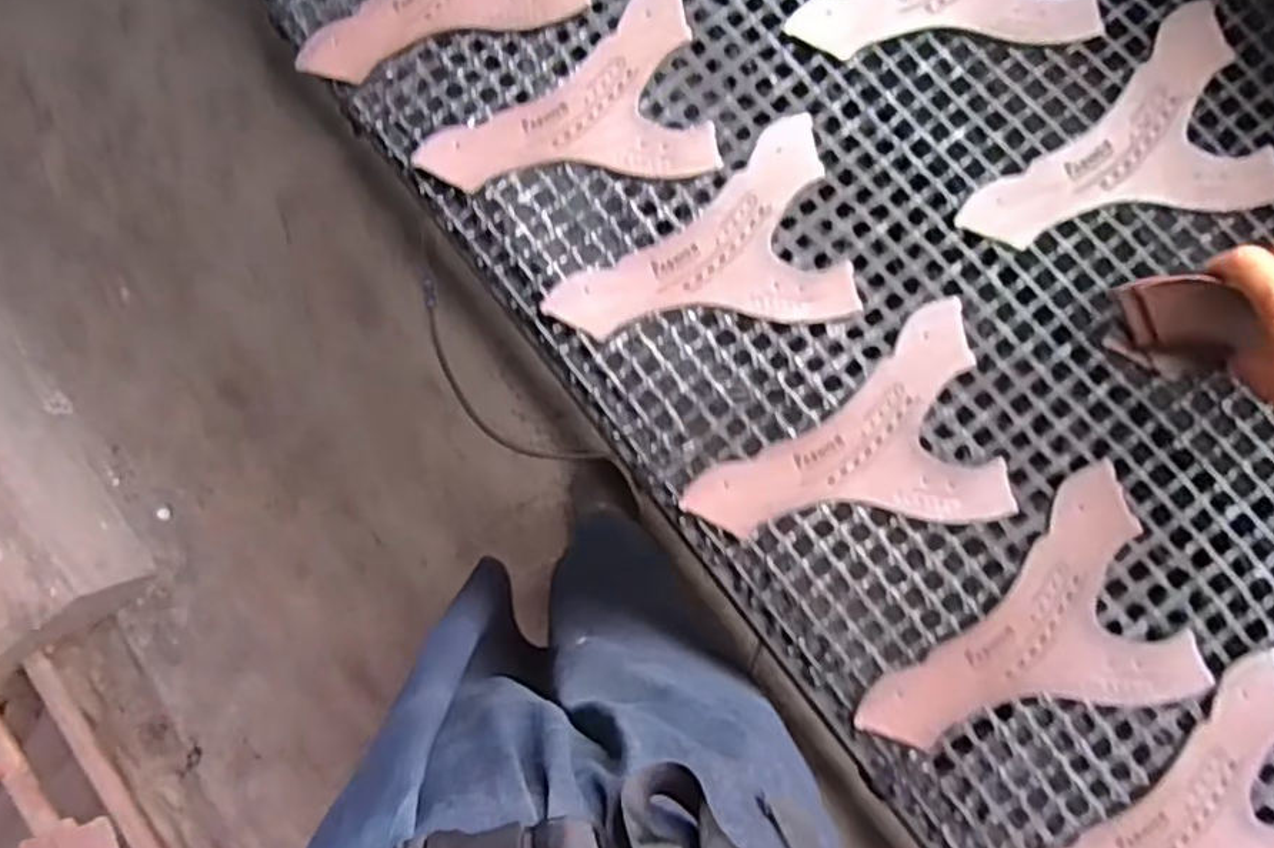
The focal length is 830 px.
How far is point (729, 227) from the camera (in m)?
0.573
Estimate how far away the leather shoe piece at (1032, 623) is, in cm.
53.0
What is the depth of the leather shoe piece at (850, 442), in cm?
55.5
